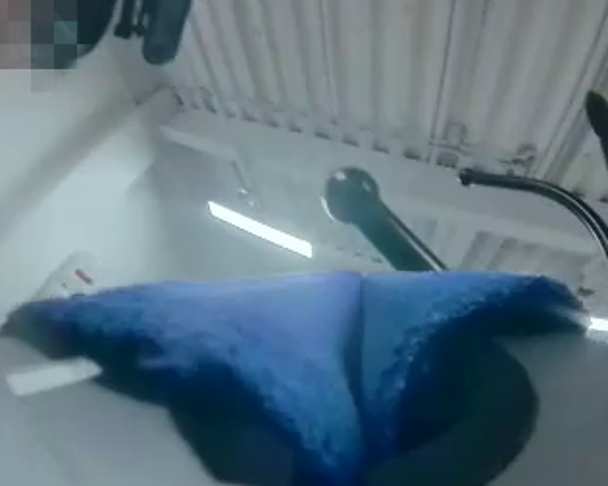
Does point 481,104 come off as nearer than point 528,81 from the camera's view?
No

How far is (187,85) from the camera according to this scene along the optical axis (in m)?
2.582

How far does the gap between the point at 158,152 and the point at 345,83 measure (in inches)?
89.46

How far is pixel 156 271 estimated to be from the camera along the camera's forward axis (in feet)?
12.589

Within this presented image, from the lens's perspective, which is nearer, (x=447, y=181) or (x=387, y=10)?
(x=387, y=10)

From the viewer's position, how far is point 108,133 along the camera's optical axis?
2.492m

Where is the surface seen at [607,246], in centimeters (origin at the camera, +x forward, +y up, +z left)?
(14.6, -2.2, -20.9)

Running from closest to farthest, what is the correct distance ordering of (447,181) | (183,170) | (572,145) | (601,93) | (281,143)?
(601,93), (572,145), (447,181), (281,143), (183,170)

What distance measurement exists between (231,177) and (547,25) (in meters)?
3.442

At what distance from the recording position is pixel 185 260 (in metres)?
4.164

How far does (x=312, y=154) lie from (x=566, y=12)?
1.933m

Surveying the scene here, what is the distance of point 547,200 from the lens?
1573 millimetres

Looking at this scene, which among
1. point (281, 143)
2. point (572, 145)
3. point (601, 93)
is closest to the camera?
point (601, 93)

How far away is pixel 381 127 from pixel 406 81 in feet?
1.464

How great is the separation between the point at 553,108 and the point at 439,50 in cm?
75.8

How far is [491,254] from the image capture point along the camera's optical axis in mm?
2531

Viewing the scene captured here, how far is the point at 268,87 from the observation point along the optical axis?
81.78 inches

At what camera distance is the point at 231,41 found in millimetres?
1838

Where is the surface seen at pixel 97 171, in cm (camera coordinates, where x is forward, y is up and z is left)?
(253.5, 52.8, 197.1)

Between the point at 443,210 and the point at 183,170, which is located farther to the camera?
the point at 183,170

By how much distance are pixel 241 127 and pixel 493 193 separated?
2.186 m

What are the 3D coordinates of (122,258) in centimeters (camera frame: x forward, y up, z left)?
(333.1, -27.7, 207.8)

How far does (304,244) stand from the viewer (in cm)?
273.2
